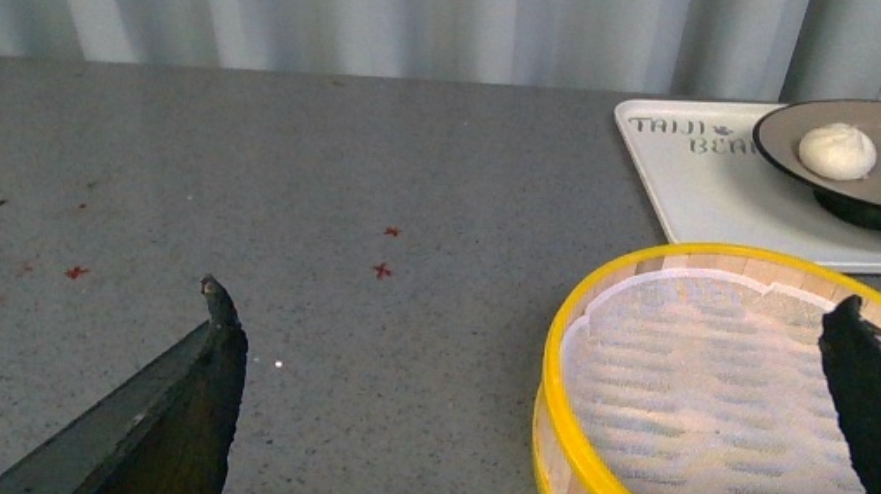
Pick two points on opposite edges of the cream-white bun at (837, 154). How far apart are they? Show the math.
True size ≈ 4.9 cm
Edge pixels: (837, 123), (837, 179)
Apparent size = 179 - 123 = 56 px
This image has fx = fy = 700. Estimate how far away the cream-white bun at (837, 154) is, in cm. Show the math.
Depth = focal length × true size / apparent size = 700 × 4.9 / 56 = 61.3 cm
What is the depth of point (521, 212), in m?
0.561
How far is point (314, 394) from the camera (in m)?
0.389
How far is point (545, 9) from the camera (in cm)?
73.5
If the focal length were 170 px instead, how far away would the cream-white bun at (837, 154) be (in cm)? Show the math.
Depth = focal length × true size / apparent size = 170 × 4.9 / 56 = 14.9 cm
